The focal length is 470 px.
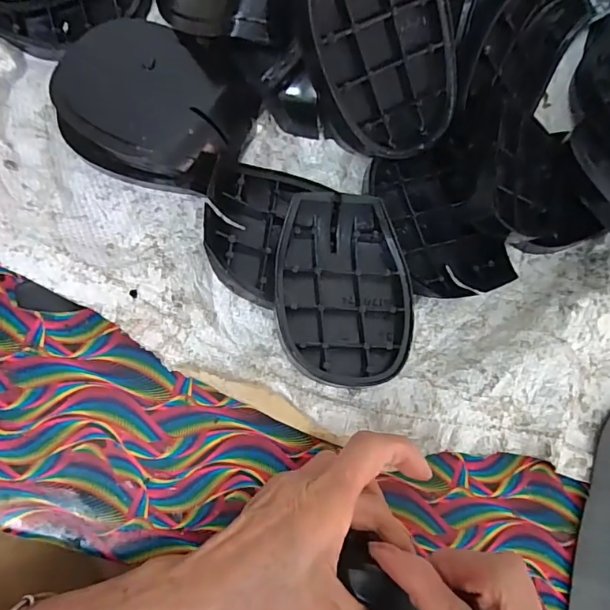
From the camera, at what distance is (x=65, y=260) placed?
29.4 cm

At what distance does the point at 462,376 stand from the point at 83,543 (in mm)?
264

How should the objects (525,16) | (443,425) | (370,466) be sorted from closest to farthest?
(370,466) < (443,425) < (525,16)

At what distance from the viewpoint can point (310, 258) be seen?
0.324m

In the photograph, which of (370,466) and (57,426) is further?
(57,426)

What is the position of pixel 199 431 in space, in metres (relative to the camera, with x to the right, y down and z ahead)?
(-0.070, 0.084, 0.297)

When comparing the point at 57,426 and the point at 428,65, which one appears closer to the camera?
the point at 57,426

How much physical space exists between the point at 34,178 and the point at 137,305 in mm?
116

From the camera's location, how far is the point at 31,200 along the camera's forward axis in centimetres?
31.2

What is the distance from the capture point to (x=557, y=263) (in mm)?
376

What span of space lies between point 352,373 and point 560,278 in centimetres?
18.6

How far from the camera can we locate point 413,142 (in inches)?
12.53

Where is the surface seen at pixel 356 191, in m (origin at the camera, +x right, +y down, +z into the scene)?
(0.037, -0.082, 0.362)

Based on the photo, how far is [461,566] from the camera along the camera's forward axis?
0.203 meters

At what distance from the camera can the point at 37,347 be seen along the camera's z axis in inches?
11.68

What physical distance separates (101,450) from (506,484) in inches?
10.83

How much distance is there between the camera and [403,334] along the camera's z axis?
307 mm

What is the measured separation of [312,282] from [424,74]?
0.488 feet

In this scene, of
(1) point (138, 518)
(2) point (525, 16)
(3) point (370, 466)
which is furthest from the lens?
(2) point (525, 16)

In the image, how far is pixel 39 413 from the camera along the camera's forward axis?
0.934 feet

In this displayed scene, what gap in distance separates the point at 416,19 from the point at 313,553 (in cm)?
30.8

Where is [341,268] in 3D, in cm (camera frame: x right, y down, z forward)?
(2.4, -2.3, 32.7)

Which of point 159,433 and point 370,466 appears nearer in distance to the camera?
point 370,466
